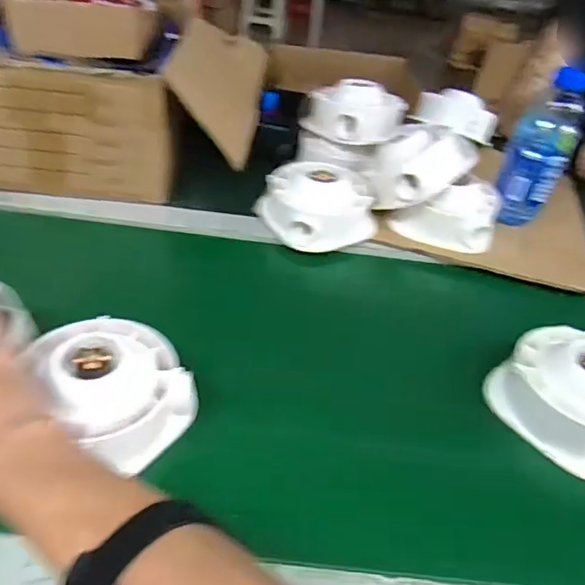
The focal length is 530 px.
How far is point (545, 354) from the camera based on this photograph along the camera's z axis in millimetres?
500

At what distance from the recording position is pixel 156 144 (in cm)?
65.1

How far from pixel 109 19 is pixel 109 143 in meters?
0.206

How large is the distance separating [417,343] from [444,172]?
0.236 m

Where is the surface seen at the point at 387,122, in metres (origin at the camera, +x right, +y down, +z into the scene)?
(0.139, -0.248, 0.765)

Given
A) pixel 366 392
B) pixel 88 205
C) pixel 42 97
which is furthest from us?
pixel 366 392

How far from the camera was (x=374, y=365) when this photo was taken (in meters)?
0.750

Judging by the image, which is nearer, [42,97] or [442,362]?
[42,97]

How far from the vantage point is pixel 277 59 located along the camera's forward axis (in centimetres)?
155.7

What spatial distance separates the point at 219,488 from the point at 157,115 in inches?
20.14

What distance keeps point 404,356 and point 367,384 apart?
0.066m

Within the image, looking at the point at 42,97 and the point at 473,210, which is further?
the point at 473,210

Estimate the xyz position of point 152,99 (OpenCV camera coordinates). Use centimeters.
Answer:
(-16.4, -22.5, 61.1)

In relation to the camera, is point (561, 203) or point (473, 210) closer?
point (473, 210)

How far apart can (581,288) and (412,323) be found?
0.214 metres

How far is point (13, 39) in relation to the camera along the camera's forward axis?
705mm

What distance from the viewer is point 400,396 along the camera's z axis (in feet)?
2.456

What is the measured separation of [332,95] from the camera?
776mm

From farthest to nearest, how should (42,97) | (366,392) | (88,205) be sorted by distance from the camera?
(366,392) → (88,205) → (42,97)

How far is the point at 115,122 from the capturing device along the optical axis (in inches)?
24.24

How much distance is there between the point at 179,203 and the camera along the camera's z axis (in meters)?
0.715

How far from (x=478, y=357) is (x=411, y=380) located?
0.315 ft

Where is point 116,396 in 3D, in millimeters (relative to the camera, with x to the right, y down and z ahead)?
(-139, 82, 413)
